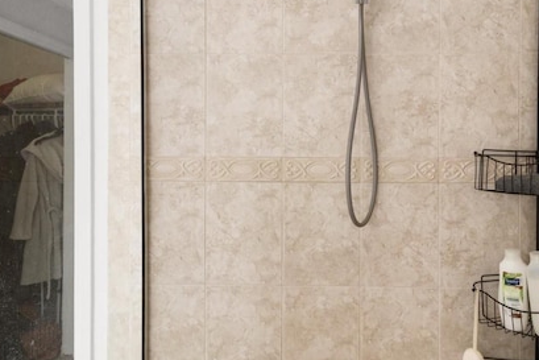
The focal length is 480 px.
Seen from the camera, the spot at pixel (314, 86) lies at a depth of 1.51 metres.
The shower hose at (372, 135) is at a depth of 1.46 metres.
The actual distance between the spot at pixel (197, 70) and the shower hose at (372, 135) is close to 0.59 metres.
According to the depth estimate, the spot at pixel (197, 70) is 1.52 metres from the camera.
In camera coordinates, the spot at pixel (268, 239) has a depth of 1.52 metres.
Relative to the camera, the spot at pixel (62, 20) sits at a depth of 1.14 metres.
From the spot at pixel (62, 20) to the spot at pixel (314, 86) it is 0.70 metres.
